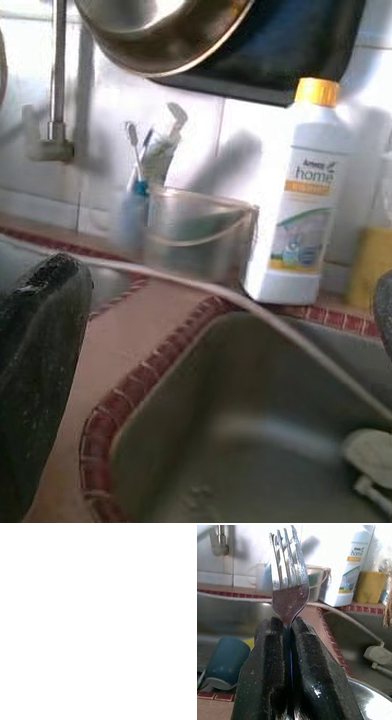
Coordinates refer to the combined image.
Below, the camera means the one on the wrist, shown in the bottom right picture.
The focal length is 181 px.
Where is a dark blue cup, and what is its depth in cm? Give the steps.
Position in the image: (223, 659)
Opposite edges: (216, 687), (237, 638)
Apparent size = sqrt((237 - 216)^2 + (687 - 638)^2) = 53 px
Physical size ≈ 11.1 cm
Distance = focal length * physical size / apparent size = 181 * 11.1 / 53 = 37.9 cm
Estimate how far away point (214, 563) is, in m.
0.546
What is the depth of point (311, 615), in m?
0.422
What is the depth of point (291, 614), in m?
0.106
